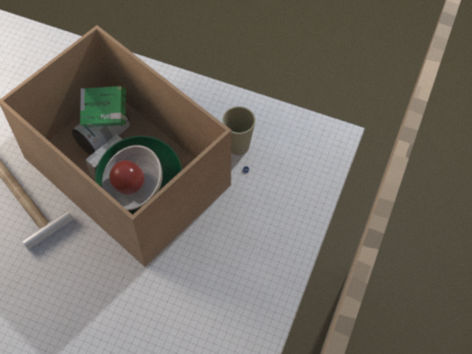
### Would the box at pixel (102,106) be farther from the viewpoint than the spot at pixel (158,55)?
no

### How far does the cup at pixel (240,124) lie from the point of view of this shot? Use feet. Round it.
5ft

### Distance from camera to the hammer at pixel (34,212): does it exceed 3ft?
yes

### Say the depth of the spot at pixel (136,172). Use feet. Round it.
5ft

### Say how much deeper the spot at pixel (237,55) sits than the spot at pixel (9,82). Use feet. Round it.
3ft

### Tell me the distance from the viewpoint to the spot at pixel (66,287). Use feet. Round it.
5ft

